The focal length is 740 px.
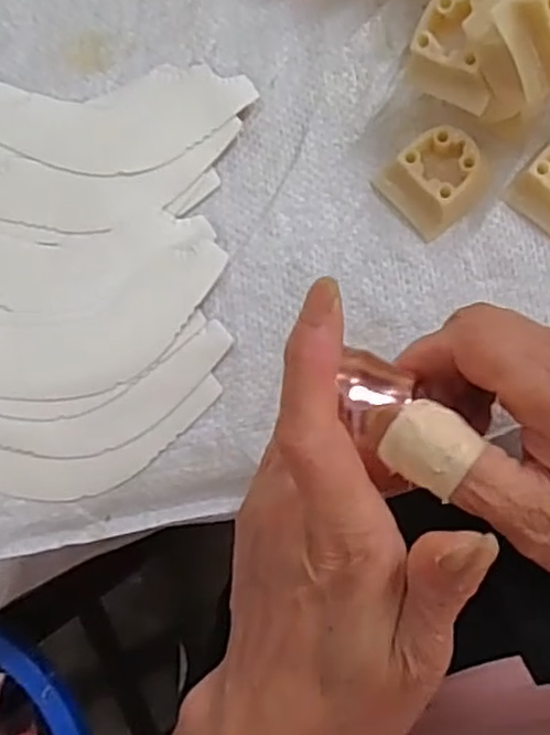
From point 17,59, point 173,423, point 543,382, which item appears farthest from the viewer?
point 17,59

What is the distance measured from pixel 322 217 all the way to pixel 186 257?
6.0 centimetres

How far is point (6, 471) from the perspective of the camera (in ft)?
1.044

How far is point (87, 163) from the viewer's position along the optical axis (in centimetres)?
33.1

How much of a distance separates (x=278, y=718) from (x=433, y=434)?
0.097 metres

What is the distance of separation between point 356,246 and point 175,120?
0.097 m

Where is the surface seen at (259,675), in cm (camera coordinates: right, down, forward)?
(-0.3, 9.2, 22.7)

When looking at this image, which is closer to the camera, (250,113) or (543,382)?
(543,382)

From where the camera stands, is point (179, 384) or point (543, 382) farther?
point (179, 384)

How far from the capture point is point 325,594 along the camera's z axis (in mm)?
210

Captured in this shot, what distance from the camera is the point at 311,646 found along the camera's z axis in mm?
213

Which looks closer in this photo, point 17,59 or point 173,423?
point 173,423

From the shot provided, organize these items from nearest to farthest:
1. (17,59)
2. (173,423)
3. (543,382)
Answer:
(543,382), (173,423), (17,59)

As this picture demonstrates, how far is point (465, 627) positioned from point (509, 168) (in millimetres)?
216

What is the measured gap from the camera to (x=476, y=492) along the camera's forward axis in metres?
0.197

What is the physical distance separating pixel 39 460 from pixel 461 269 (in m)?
0.190

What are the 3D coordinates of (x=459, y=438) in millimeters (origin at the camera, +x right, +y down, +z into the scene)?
(51, 20, 199)

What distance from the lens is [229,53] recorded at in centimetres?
33.8

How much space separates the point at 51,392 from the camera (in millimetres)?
317

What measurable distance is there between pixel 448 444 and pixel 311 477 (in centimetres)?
3.8

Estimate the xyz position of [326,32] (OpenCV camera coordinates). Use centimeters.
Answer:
(2.5, -15.3, 33.1)

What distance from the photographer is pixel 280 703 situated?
22.2 centimetres

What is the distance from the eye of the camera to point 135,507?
0.316 meters
